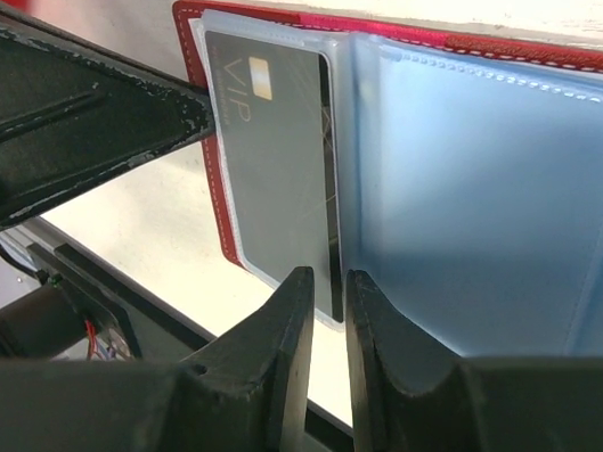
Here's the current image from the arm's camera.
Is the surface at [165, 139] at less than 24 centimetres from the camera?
Yep.
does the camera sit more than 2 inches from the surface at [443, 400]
Nope.
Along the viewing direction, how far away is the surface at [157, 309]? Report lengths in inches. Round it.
About 14 inches.
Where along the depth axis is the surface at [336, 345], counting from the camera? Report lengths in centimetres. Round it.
About 20 centimetres.
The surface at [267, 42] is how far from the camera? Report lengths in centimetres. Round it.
About 13 centimetres.
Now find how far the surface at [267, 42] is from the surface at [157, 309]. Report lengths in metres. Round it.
About 0.26 metres.
